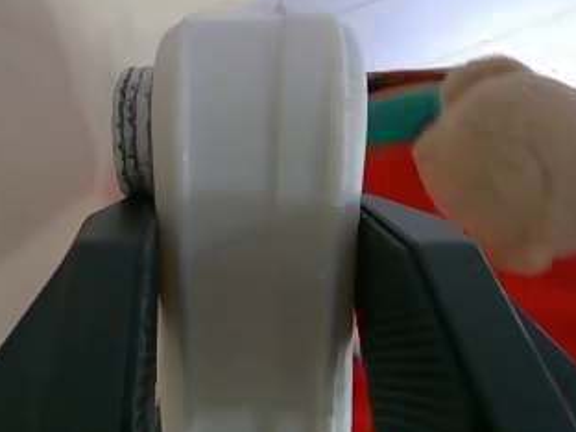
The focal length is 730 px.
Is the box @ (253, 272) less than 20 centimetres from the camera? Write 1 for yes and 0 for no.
1
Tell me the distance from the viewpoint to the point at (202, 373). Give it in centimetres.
About 9.7 centimetres from the camera.
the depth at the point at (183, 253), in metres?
0.091 metres from the camera.
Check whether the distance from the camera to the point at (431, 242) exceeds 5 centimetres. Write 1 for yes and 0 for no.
1
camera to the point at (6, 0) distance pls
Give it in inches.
Approximately 9.6 inches.
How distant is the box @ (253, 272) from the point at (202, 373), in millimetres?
Best guess: 16 millimetres.
